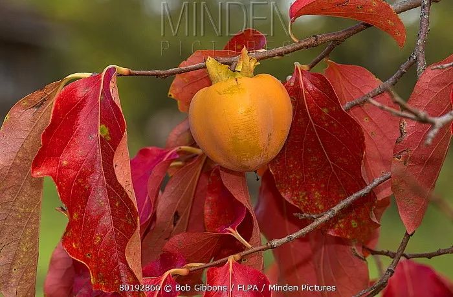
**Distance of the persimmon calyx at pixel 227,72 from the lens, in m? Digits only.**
0.523

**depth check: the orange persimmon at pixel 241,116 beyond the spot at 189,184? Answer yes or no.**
No.

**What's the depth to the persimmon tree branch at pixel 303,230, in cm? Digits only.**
52.0

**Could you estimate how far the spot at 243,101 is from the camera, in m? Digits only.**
0.499

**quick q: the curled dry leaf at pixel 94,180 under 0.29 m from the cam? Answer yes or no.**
No.

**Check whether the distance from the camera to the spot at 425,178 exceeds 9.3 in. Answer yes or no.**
Yes.

